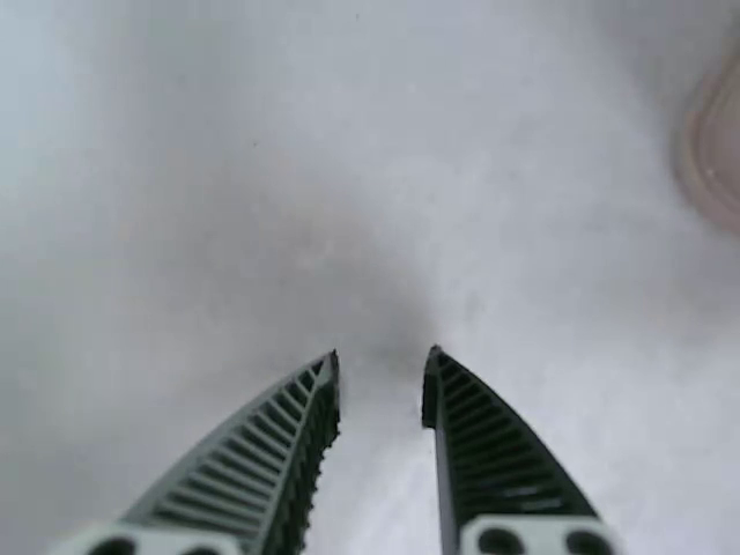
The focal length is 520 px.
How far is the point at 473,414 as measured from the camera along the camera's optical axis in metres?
0.103

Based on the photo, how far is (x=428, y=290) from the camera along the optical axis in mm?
134

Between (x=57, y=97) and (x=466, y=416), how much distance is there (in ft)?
0.441

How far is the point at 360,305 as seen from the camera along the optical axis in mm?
136

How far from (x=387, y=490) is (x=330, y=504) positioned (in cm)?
1.6

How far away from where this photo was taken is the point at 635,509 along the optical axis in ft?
0.428

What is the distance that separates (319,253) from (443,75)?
0.179ft

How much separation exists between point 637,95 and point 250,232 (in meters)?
0.102

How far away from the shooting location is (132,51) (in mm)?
139

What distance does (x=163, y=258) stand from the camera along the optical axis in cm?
14.1

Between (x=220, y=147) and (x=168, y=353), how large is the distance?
0.187ft

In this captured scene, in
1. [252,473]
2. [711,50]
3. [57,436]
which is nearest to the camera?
[252,473]

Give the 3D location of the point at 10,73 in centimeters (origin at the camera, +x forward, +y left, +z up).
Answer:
(14.3, 9.9, 5.6)

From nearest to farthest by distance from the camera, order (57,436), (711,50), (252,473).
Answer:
(252,473) → (711,50) → (57,436)

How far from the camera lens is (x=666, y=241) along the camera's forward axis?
0.417 ft

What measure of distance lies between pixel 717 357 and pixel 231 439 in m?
0.114

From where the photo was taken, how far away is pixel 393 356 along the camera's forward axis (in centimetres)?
13.5

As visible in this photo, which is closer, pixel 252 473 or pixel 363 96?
pixel 252 473

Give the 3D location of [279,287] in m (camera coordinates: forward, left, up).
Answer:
(0.138, 0.024, -0.002)

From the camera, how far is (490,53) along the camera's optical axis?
130 mm

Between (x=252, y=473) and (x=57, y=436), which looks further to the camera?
(x=57, y=436)

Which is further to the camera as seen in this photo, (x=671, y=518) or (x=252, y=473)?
(x=671, y=518)

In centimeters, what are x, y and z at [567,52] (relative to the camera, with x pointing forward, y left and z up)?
(12.8, -4.8, 5.5)
